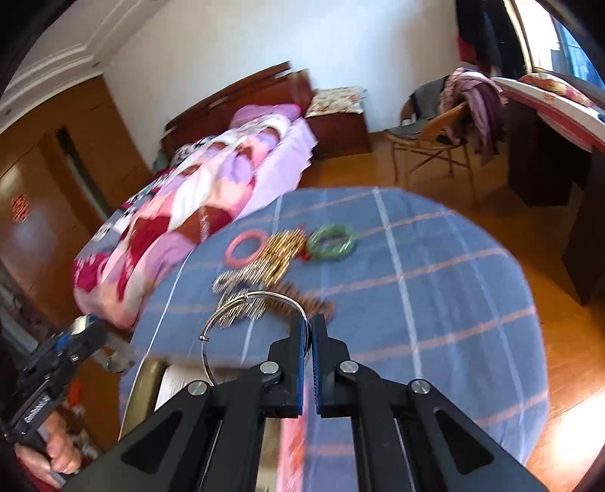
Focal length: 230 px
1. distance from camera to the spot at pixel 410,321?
21.2 cm or so.
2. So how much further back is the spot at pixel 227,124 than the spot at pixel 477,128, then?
Around 140.4 cm deeper.
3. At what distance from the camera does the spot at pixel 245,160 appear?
Maybe 100.3 cm.
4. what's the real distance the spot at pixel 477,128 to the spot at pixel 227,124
approx 227.4 cm
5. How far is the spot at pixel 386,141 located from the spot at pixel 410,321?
They're about 231.1 cm apart.
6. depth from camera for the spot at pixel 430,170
Estimated at 142.6 cm.
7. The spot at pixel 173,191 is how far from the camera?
Approximately 92.4 cm.
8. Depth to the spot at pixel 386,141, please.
I'd estimate 201.7 cm.
